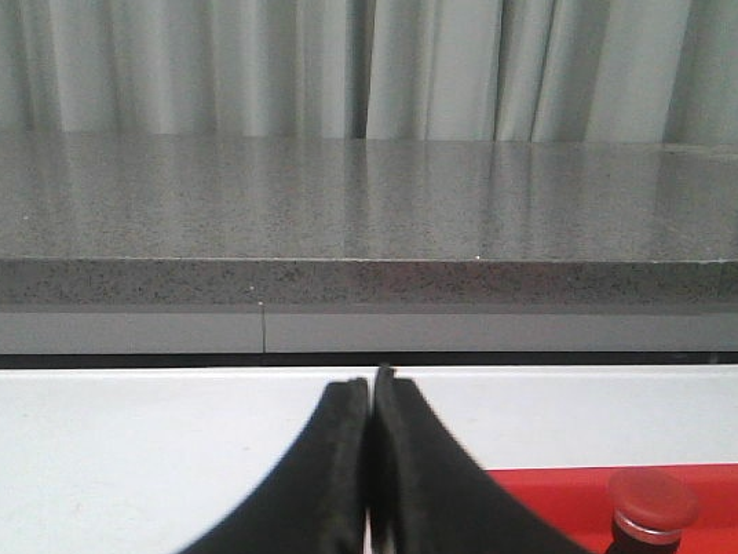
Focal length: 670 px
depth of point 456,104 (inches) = 47
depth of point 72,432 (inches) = 19
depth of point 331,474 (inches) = 3
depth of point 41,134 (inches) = 45
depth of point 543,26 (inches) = 46
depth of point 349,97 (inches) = 47
